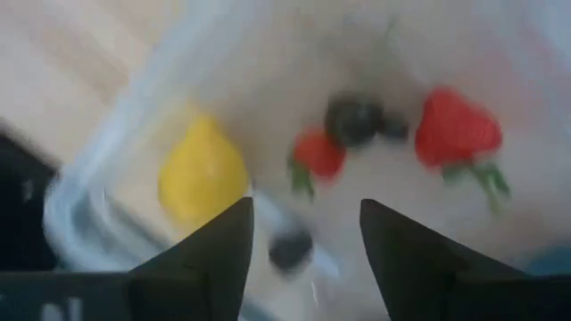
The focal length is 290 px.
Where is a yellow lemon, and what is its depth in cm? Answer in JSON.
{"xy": [202, 174], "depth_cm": 13.6}
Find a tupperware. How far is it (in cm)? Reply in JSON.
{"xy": [98, 160], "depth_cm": 18.3}
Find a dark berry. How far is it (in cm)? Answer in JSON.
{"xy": [355, 118], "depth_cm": 13.5}
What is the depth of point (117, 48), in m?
0.146
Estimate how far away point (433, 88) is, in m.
0.130
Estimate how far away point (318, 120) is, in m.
0.146
